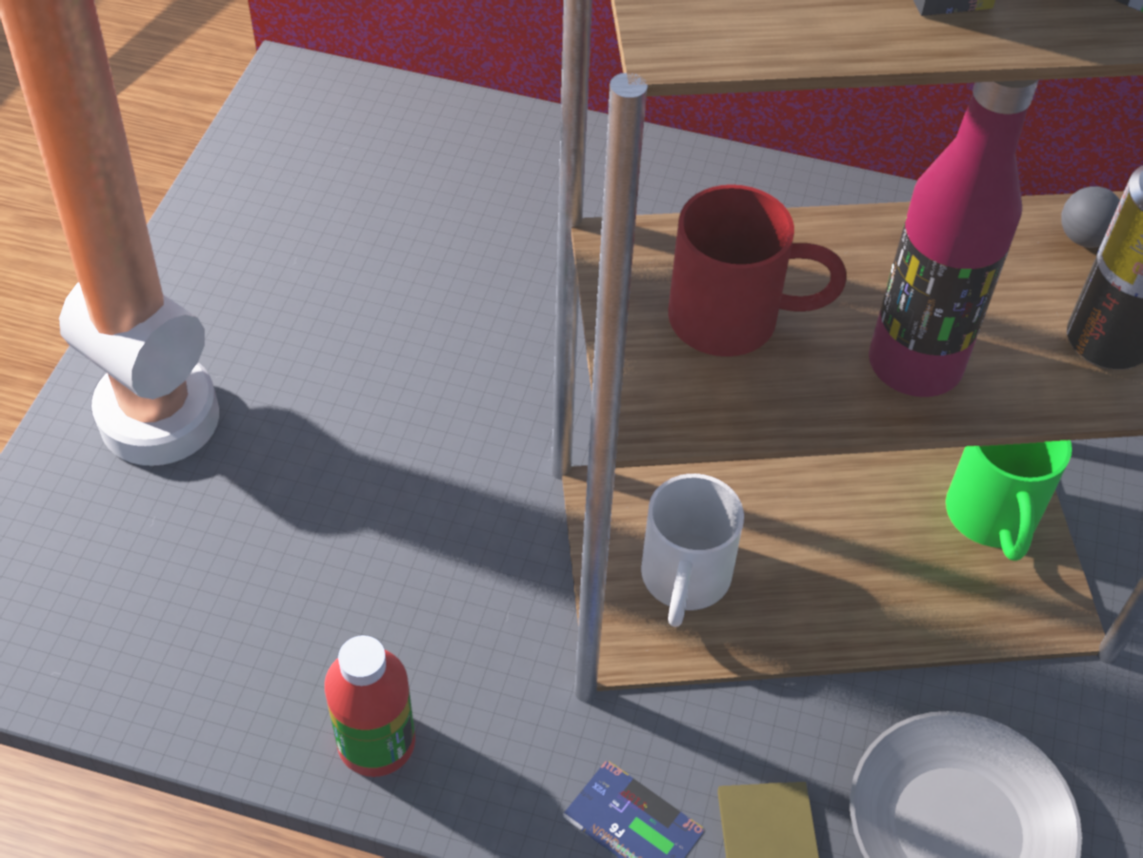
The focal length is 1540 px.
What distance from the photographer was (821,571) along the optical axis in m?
1.20

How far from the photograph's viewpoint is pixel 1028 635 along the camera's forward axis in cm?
117.2

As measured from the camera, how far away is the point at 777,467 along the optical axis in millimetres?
1261

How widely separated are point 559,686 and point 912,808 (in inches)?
10.55

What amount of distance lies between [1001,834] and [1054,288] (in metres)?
0.38

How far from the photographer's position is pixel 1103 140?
4.529 feet

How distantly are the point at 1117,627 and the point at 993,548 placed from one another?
12.1cm

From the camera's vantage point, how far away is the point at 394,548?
1212 mm

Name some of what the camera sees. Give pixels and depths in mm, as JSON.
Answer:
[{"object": "mug", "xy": [735, 293], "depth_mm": 911}]

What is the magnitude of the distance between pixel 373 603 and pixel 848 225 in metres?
0.46

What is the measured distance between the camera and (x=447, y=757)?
110.7cm

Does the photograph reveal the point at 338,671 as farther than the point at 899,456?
No

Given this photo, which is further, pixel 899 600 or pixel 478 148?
pixel 478 148

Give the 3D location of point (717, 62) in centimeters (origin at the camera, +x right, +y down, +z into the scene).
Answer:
(6.6, -16.4, 68.9)

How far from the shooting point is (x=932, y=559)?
1211mm

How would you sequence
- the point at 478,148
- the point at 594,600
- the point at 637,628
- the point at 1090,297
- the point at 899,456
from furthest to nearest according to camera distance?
the point at 478,148 > the point at 899,456 > the point at 637,628 > the point at 594,600 > the point at 1090,297

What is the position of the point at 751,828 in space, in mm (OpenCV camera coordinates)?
(125, 279, 1071)

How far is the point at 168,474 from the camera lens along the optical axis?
124.9cm
